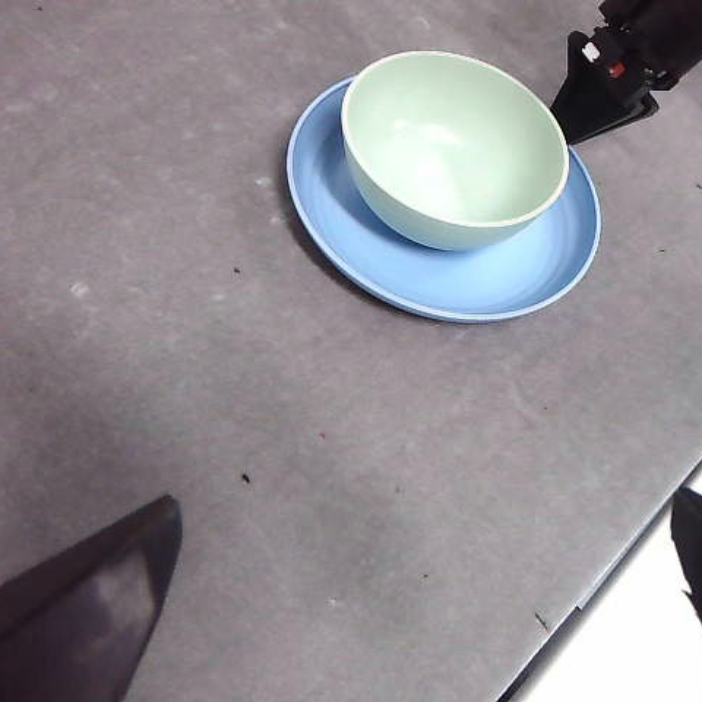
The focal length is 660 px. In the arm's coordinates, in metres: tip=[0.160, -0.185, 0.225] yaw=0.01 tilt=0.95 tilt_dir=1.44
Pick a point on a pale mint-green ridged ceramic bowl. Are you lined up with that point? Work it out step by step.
Pale mint-green ridged ceramic bowl: pixel (455, 152)
Going straight down, the gripper lands at: (342, 673)
Error right in the picture ≈ 0.053 m
Error up in the picture ≈ 0.319 m
Picture right, in the arm's axes = (cos(yaw), sin(yaw)) = (cos(0.01), sin(0.01)) = (1.000, 0.010)
Picture up, in the arm's axes = (-sin(yaw), cos(yaw)) = (-0.010, 1.000)
Move = error right × picture right + error up × picture up = 0.053 × (1.000, 0.010) + 0.319 × (-0.010, 1.000) = (0.050, 0.320) m
Goal = tip + move = (0.160, -0.185) + (0.050, 0.320) = (0.210, 0.135) m
Length of the move = √(0.050² + 0.320²) = 0.324 m
Lined up (within 0.02 m)? 0.324 ≥ 0.02, so no
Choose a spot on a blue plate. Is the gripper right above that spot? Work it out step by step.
Blue plate: pixel (508, 278)
Going straight down, the gripper lands at: (342, 673)
Error right in the picture ≈ 0.086 m
Error up in the picture ≈ 0.223 m
Picture right, in the arm's axes = (cos(yaw), sin(yaw)) = (cos(0.01), sin(0.01)) = (1.000, 0.010)
Picture up, in the arm's axes = (-sin(yaw), cos(yaw)) = (-0.010, 1.000)
Move = error right × picture right + error up × picture up = 0.086 × (1.000, 0.010) + 0.223 × (-0.010, 1.000) = (0.084, 0.224) m
Goal = tip + move = (0.160, -0.185) + (0.084, 0.224) = (0.244, 0.039) m
Length of the move = √(0.084² + 0.224²) = 0.239 m
Lined up (within 0.02 m)? 0.239 ≥ 0.02, so no
